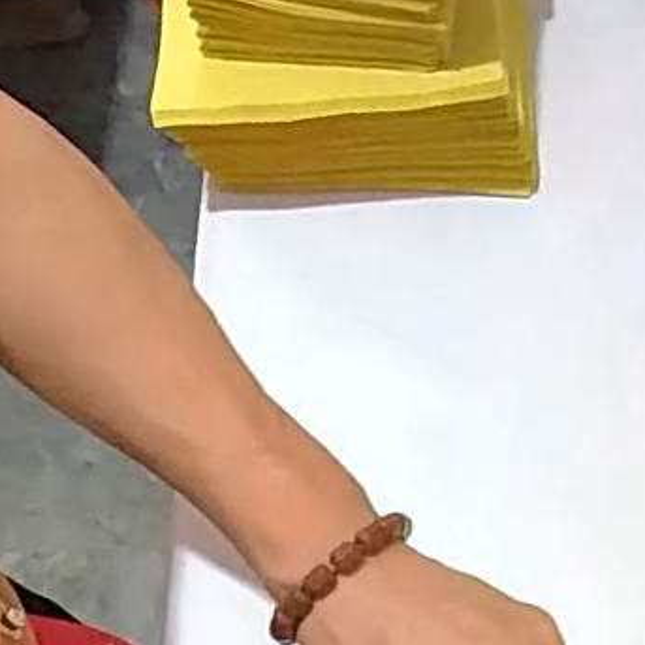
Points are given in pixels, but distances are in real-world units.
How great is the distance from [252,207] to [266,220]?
0.50 inches

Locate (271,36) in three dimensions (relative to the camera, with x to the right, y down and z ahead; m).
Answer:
(-0.023, -0.130, 0.491)

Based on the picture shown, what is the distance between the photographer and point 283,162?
0.529 meters

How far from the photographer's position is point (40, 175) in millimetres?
327

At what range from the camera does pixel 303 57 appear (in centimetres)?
50.0

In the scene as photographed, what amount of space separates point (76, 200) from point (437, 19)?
20.5 cm

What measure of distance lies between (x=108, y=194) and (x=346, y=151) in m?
0.202

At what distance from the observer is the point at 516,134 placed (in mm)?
499

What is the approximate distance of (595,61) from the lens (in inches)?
23.29

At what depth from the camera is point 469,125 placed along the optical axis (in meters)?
0.498

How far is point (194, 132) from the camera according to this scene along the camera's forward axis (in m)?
0.518

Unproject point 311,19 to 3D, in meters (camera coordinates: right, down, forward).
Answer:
(-0.005, -0.135, 0.478)

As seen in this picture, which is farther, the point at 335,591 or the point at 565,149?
the point at 565,149

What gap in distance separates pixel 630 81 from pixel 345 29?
18.4 centimetres

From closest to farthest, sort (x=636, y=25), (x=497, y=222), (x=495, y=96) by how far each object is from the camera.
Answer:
(x=495, y=96)
(x=497, y=222)
(x=636, y=25)

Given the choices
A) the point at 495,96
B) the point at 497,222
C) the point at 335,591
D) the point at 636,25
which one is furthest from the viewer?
the point at 636,25

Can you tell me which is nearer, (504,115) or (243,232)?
(504,115)

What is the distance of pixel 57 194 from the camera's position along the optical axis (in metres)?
0.329

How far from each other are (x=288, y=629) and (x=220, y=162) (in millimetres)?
283

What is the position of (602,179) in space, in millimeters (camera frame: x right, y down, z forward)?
(147, -75, 553)

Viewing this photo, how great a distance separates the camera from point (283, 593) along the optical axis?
0.310m

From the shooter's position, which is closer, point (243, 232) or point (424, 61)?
point (424, 61)

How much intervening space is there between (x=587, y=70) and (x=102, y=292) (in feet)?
1.205
